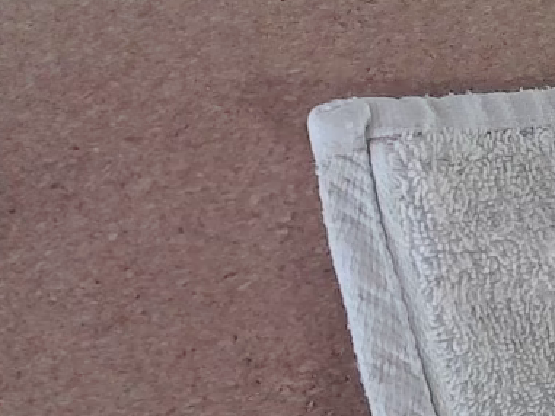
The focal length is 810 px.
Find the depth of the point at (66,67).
Depth: 18.3 cm.

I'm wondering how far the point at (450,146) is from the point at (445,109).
I get 0.9 cm.

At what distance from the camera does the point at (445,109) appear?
That's 17.7 cm.

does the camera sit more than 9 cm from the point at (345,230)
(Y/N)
Y.

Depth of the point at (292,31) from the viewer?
About 18.6 cm.

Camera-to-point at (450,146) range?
17.4 cm.

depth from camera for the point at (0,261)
17.1 cm from the camera.

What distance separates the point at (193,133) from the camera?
Looks like 17.9 cm.

